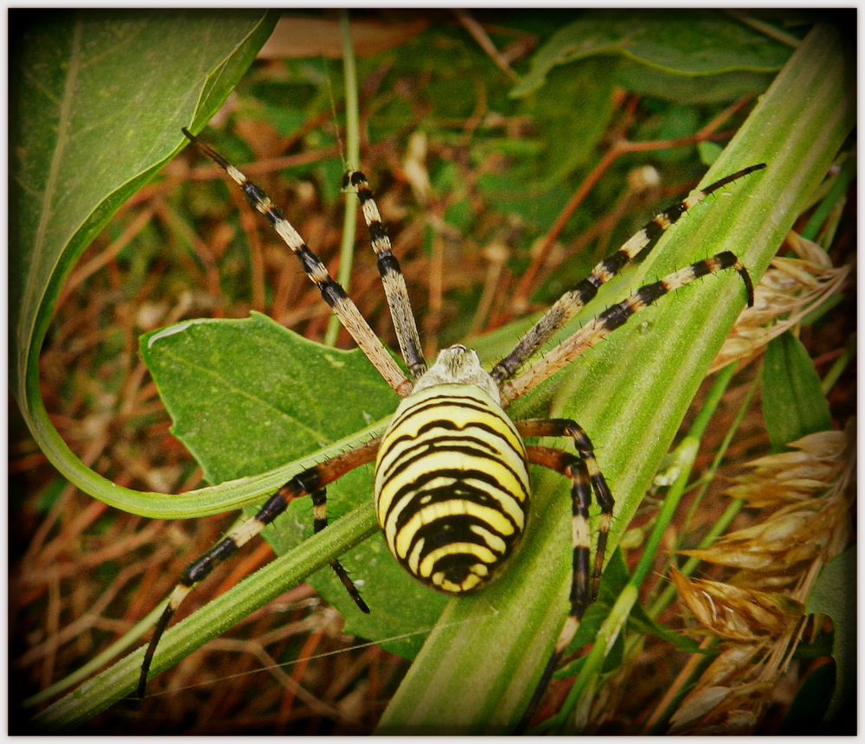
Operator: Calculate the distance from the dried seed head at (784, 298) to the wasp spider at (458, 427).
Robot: 0.025 m
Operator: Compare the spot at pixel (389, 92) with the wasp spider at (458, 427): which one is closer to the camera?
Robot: the wasp spider at (458, 427)
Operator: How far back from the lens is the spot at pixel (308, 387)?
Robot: 0.062 m
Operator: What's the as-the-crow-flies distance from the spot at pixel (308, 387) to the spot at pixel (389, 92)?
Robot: 0.031 m
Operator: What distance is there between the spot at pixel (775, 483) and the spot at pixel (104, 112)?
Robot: 0.051 m
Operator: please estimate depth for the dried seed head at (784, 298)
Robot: 0.062 m
